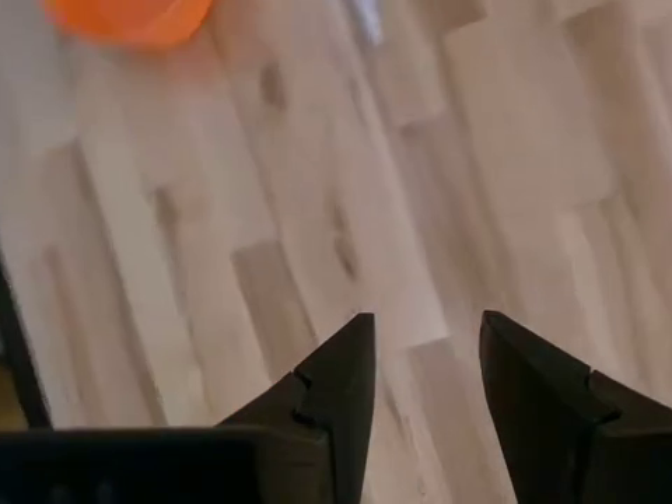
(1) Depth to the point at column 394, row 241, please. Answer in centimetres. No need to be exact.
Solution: 31 centimeters.
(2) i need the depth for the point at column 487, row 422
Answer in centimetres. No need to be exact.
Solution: 29 centimeters.
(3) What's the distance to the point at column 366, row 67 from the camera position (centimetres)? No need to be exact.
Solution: 32 centimeters.
